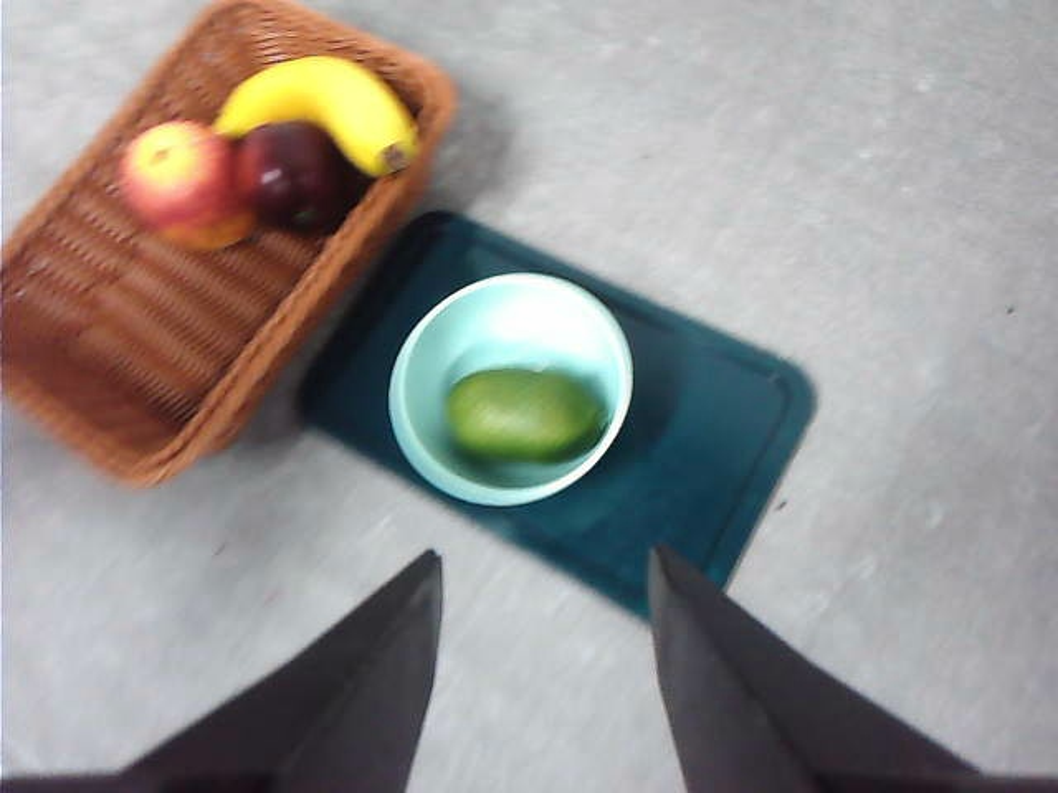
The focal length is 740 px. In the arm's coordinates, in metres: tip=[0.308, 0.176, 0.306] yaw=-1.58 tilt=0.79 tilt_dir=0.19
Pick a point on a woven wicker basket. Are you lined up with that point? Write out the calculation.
Woven wicker basket: at (147, 313)
Where the gripper would land, going straight down: (646, 667)
Error right in the image ≈ -0.302 m
Error up in the image ≈ 0.207 m
Image right, in the arm's axes = (cos(yaw), sin(yaw)) = (cos(-1.58), sin(-1.58)) = (-0.009, -1.000)
Image up, in the arm's axes = (-sin(yaw), cos(yaw)) = (1.000, -0.009)
Move = error right × image right + error up × image up = -0.302 × (-0.009, -1.000) + 0.207 × (1.000, -0.009) = (0.210, 0.300) m
Goal = tip + move = (0.308, 0.176) + (0.210, 0.300) = (0.518, 0.476) m
Length of the move = √(0.210² + 0.300²) = 0.366 m
Lined up (within 0.02 m)? 0.366 ≥ 0.02, so no
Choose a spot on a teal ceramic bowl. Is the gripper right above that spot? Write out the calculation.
Teal ceramic bowl: at (435, 356)
Where the gripper would land, going straight down: (646, 667)
Error right in the image ≈ -0.101 m
Error up in the image ≈ 0.152 m
Image right, in the arm's axes = (cos(yaw), sin(yaw)) = (cos(-1.58), sin(-1.58)) = (-0.009, -1.000)
Image up, in the arm's axes = (-sin(yaw), cos(yaw)) = (1.000, -0.009)
Move = error right × image right + error up × image up = -0.101 × (-0.009, -1.000) + 0.152 × (1.000, -0.009) = (0.153, 0.100) m
Goal = tip + move = (0.308, 0.176) + (0.153, 0.100) = (0.461, 0.276) m
Length of the move = √(0.153² + 0.100²) = 0.183 m
Lined up (within 0.02 m)? 0.183 ≥ 0.02, so no
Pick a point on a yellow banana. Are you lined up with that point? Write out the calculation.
Yellow banana: at (321, 104)
Where the gripper would land, going straight down: (646, 667)
Error right in the image ≈ -0.165 m
Error up in the image ≈ 0.294 m
Image right, in the arm's axes = (cos(yaw), sin(yaw)) = (cos(-1.58), sin(-1.58)) = (-0.009, -1.000)
Image up, in the arm's axes = (-sin(yaw), cos(yaw)) = (1.000, -0.009)
Move = error right × image right + error up × image up = -0.165 × (-0.009, -1.000) + 0.294 × (1.000, -0.009) = (0.295, 0.162) m
Goal = tip + move = (0.308, 0.176) + (0.295, 0.162) = (0.603, 0.338) m
Length of the move = √(0.295² + 0.162²) = 0.337 m
Lined up (within 0.02 m)? 0.337 ≥ 0.02, so no
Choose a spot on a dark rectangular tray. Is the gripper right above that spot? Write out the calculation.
Dark rectangular tray: at (711, 448)
Where the gripper would land, going straight down: (646, 667)
Error right in the image ≈ 0.040 m
Error up in the image ≈ 0.110 m
Image right, in the arm's axes = (cos(yaw), sin(yaw)) = (cos(-1.58), sin(-1.58)) = (-0.009, -1.000)
Image up, in the arm's axes = (-sin(yaw), cos(yaw)) = (1.000, -0.009)
Move = error right × image right + error up × image up = 0.040 × (-0.009, -1.000) + 0.110 × (1.000, -0.009) = (0.110, -0.041) m
Goal = tip + move = (0.308, 0.176) + (0.110, -0.041) = (0.418, 0.135) m
Length of the move = √(0.110² + (-0.041)²) = 0.117 m
Lined up (within 0.02 m)? 0.117 ≥ 0.02, so no
